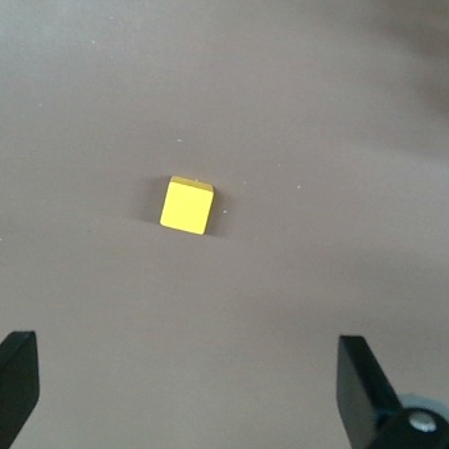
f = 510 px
left or right to line up w/ the block? left
How much more must the gripper move forward for its fingers to be level with the block in millimetres? 397
